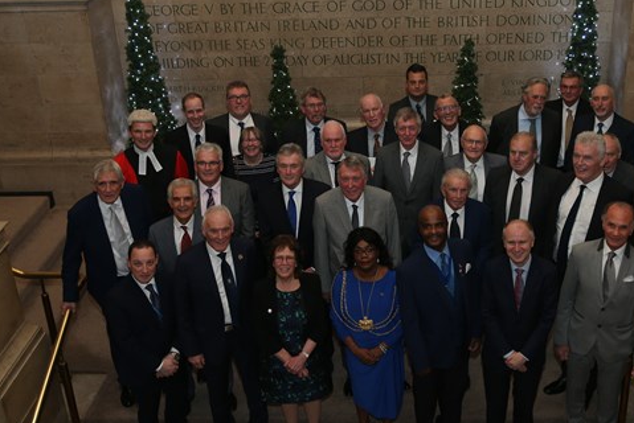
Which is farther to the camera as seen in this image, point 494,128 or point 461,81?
point 461,81

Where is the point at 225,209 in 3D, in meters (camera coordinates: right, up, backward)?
(-0.61, 0.01, -5.81)

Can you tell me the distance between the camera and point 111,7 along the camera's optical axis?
35.8 feet

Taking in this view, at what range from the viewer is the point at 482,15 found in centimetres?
1057

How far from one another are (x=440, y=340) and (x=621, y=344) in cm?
121

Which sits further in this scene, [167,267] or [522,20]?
[522,20]

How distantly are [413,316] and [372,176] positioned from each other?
1770 millimetres

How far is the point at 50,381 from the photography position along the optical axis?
21.6ft

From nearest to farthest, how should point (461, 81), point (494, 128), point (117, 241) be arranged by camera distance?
point (117, 241) → point (494, 128) → point (461, 81)

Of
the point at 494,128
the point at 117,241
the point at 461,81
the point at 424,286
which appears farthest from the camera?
the point at 461,81

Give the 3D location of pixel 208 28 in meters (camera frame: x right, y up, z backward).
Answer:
(-1.36, 2.30, -10.93)

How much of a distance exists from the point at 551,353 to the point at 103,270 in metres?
3.68

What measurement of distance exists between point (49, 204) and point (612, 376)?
23.6 ft

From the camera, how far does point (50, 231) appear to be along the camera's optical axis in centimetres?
1004

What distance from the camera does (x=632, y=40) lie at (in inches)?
383

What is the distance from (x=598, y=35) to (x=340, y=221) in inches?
230

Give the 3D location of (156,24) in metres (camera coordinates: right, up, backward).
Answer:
(-2.00, 2.35, -10.97)

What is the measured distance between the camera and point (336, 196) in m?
6.23

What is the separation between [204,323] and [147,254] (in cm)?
62

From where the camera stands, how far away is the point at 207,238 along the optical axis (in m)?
5.82

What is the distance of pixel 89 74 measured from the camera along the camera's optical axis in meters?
10.4

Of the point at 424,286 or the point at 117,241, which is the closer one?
the point at 424,286

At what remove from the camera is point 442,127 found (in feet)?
24.9
